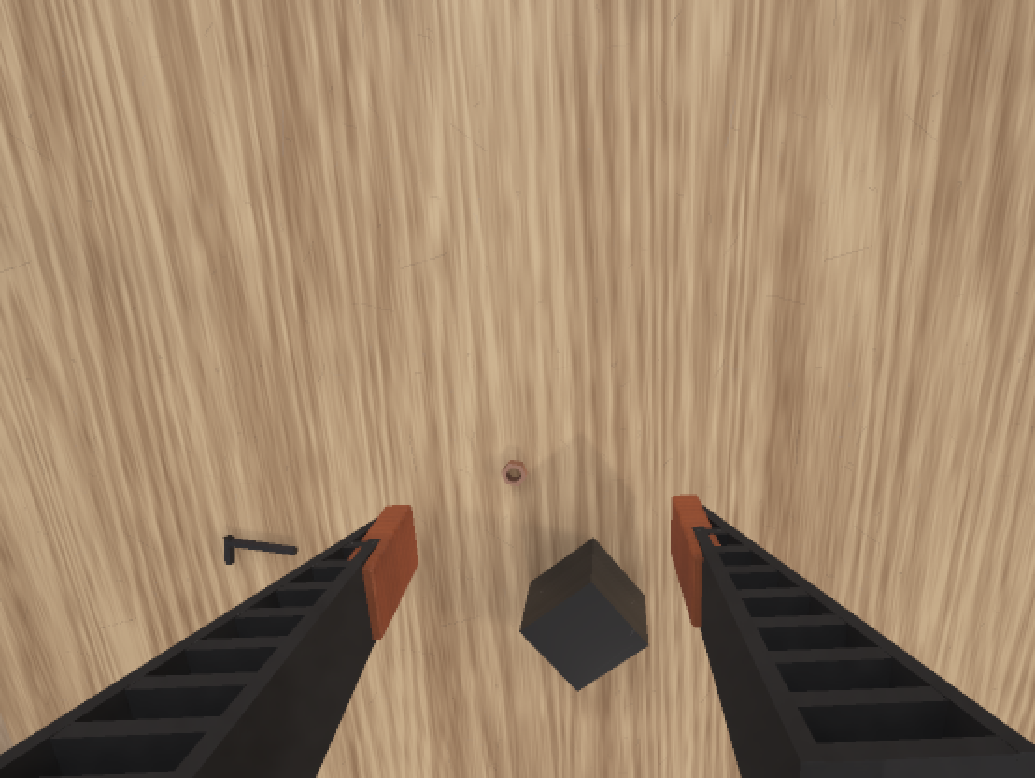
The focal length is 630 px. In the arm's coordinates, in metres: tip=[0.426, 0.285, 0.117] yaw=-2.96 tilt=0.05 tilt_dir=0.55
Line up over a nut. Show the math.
Nut: at (514, 479)
Where the gripper would land: (567, 417)
Error right in the picture ≈ -0.024 m
Error up in the picture ≈ -0.027 m
Picture right, in the arm's axes = (cos(yaw), sin(yaw)) = (cos(-2.96), sin(-2.96)) = (-0.984, -0.181)
Picture up, in the arm's axes = (-sin(yaw), cos(yaw)) = (0.181, -0.984)
Move = error right * picture right + error up * picture up = -0.024 * (-0.984, -0.181) + (-0.027) * (0.181, -0.984) = (0.019, 0.031) m
Goal = tip + move = (0.426, 0.285) + (0.019, 0.031) = (0.445, 0.316) m
Distance to move = sqrt(0.019^2 + 0.031^2) = 0.036 m
Lined up before the move (within 0.02 m)? 0.036 >= 0.02, so no
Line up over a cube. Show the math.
Cube: at (585, 616)
Where the gripper would land: (567, 417)
Error right in the picture ≈ 0.007 m
Error up in the picture ≈ -0.072 m
Picture right, in the arm's axes = (cos(yaw), sin(yaw)) = (cos(-2.96), sin(-2.96)) = (-0.984, -0.181)
Picture up, in the arm's axes = (-sin(yaw), cos(yaw)) = (0.181, -0.984)
Move = error right * picture right + error up * picture up = 0.007 * (-0.984, -0.181) + (-0.072) * (0.181, -0.984) = (-0.020, 0.070) m
Goal = tip + move = (0.426, 0.285) + (-0.020, 0.070) = (0.406, 0.355) m
Distance to move = sqrt((-0.020)^2 + 0.070^2) = 0.073 m
Lined up before the move (within 0.02 m)? 0.073 >= 0.02, so no
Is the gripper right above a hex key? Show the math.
Hex key: at (253, 545)
Where the gripper would land: (567, 417)
Error right in the picture ≈ -0.145 m
Error up in the picture ≈ -0.056 m
Picture right, in the arm's axes = (cos(yaw), sin(yaw)) = (cos(-2.96), sin(-2.96)) = (-0.984, -0.181)
Picture up, in the arm's axes = (-sin(yaw), cos(yaw)) = (0.181, -0.984)
Move = error right * picture right + error up * picture up = -0.145 * (-0.984, -0.181) + (-0.056) * (0.181, -0.984) = (0.133, 0.081) m
Goal = tip + move = (0.426, 0.285) + (0.133, 0.081) = (0.559, 0.366) m
Distance to move = sqrt(0.133^2 + 0.081^2) = 0.156 m
Lined up (within 0.02 m)? 0.156 >= 0.02, so no
